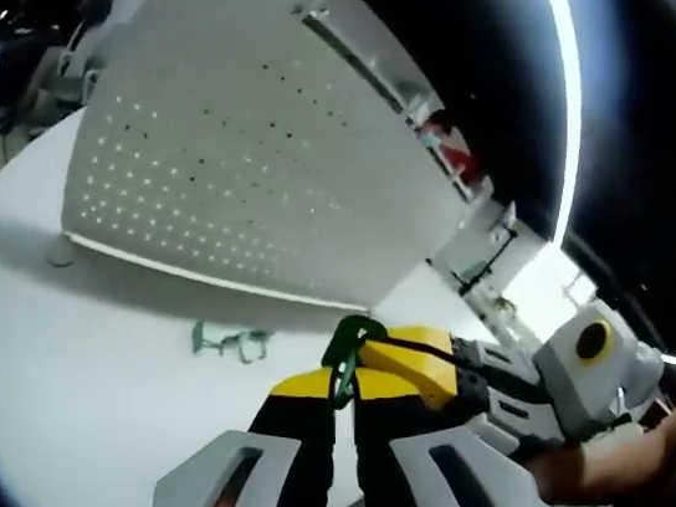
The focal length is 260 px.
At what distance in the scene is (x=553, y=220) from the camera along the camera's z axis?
12.339 ft

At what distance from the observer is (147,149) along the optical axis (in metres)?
0.222

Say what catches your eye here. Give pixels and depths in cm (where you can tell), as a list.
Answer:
- white perforated mounting plate [249, 175]: 30.8 cm
- white table [51, 364]
- small green hook [346, 347]: 11.9 cm

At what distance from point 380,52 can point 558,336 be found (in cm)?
327.7

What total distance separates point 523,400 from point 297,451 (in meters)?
0.141

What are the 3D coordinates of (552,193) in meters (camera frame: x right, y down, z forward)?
(3.535, -0.959, 3.213)

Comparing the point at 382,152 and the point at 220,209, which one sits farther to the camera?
the point at 382,152

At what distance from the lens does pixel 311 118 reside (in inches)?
11.49

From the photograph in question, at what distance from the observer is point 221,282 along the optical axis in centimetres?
40.8

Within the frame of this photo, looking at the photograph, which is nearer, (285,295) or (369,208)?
(369,208)

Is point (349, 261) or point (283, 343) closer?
point (283, 343)

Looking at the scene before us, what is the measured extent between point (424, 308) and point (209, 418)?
3.184ft

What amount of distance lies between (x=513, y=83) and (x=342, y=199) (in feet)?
10.114

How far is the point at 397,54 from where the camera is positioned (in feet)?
8.021

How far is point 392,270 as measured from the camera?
24.11 inches

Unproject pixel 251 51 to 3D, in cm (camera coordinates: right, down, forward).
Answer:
(-9.1, -20.9, 20.5)

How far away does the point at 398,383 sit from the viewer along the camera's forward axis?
3.35 inches

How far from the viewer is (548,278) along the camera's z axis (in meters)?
4.003
